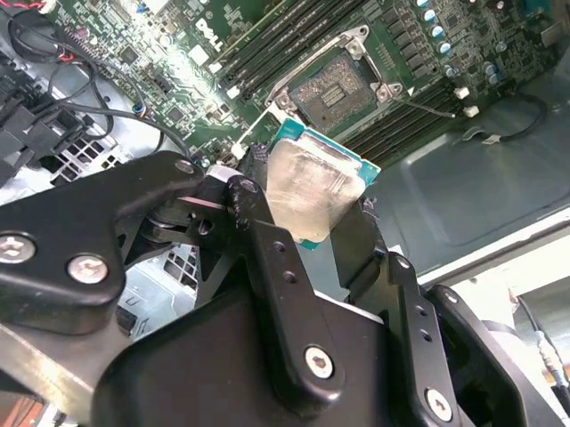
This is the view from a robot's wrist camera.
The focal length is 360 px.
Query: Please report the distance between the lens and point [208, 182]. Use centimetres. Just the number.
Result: 11
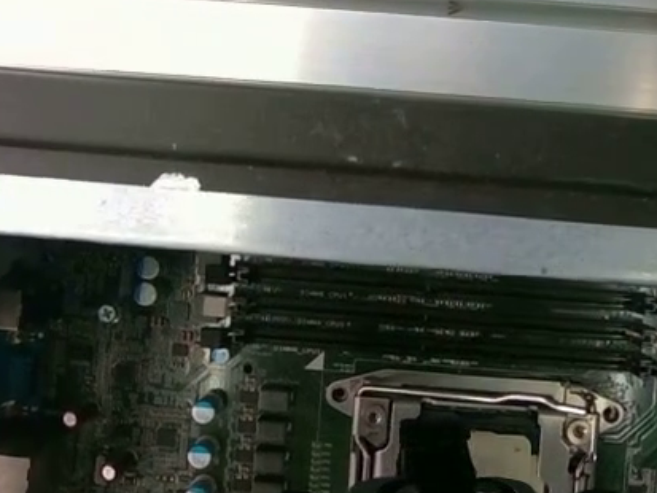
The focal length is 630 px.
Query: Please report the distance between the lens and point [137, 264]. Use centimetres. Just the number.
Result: 22
